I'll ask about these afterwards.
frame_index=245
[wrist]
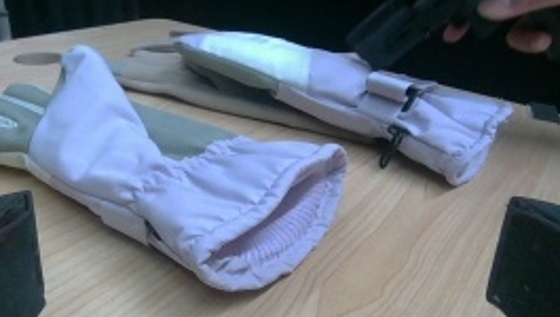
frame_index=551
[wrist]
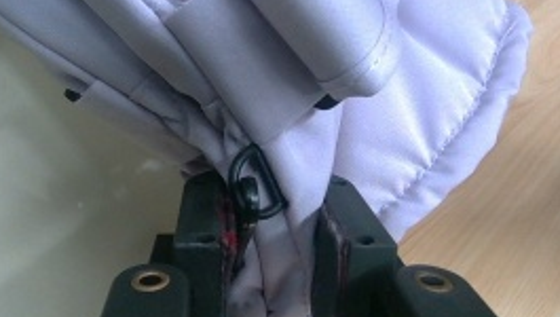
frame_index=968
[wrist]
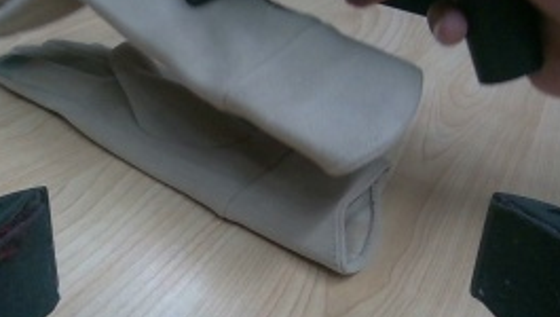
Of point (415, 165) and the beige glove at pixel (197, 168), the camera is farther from point (415, 165).
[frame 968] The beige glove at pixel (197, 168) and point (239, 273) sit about 0.06 m from each other.
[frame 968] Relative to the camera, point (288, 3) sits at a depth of 0.45 m.
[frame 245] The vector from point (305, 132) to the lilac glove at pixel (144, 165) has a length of 0.17 m.
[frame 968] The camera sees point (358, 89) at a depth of 0.18 m.
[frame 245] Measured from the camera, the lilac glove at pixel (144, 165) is 0.20 m away.
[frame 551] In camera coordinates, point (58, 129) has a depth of 0.26 m.
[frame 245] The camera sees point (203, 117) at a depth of 0.35 m.
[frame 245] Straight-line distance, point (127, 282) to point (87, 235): 0.04 m.
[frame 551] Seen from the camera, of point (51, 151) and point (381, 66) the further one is point (51, 151).
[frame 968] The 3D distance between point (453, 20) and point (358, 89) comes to 0.05 m.
